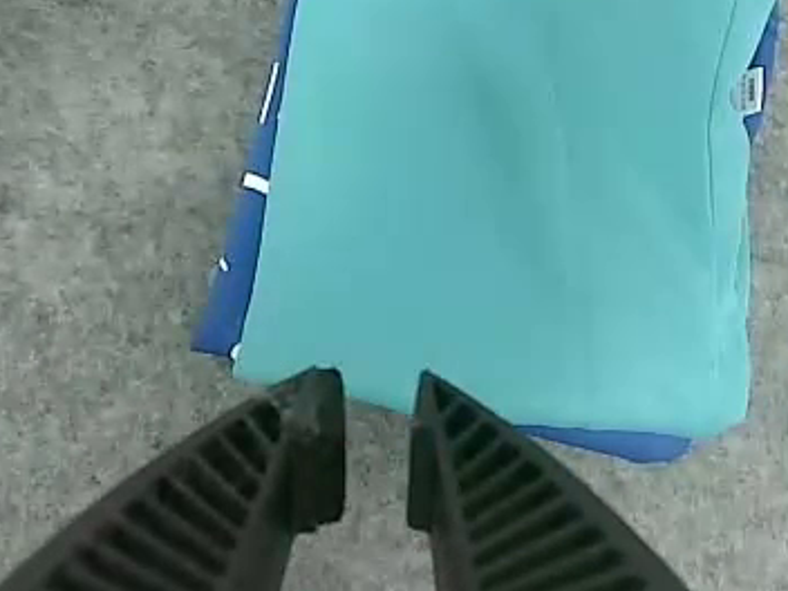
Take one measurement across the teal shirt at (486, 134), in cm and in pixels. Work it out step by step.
Actual size ≈ 14.3 cm
Opposite edges: (269, 78), (745, 201)
Size in pixels = √((745 - 269)² + (201 - 78)²) = 492 px
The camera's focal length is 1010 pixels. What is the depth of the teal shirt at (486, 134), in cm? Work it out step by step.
Depth = focal length · actual size / size in pixels = 1010 · 14.3 / 492 = 29.4 cm
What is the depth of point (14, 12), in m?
0.300
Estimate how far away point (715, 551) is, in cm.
33.7
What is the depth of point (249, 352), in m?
0.281
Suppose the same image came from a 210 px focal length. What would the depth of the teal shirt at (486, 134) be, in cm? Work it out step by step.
Depth = focal length · actual size / size in pixels = 210 · 14.3 / 492 = 6.1 cm
